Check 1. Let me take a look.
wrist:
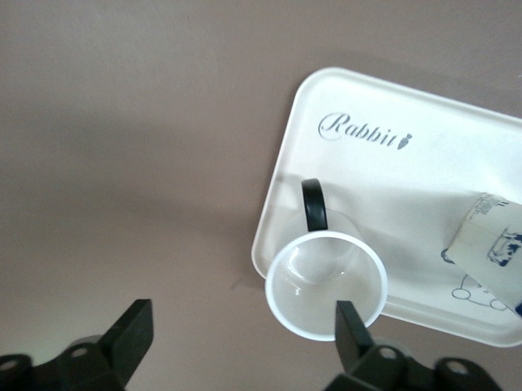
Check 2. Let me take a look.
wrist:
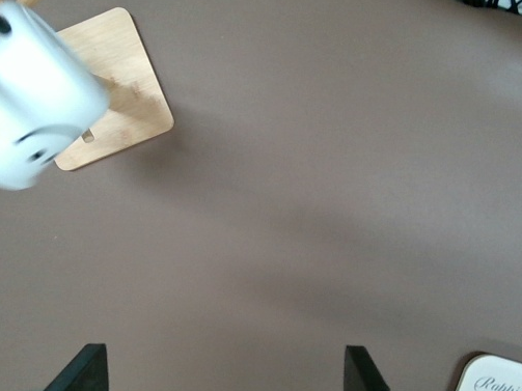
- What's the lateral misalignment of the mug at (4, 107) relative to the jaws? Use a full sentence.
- Measured sideways from the fingers, the position of the mug at (4, 107) is 13.3 cm to the left.
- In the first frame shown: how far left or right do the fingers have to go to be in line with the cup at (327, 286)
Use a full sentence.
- Relative to the jaws, the side-to-side position of the cup at (327, 286) is 7.6 cm to the right.
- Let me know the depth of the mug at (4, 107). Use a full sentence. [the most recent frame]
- The estimated depth of the mug at (4, 107) from the camera is 23.2 cm.
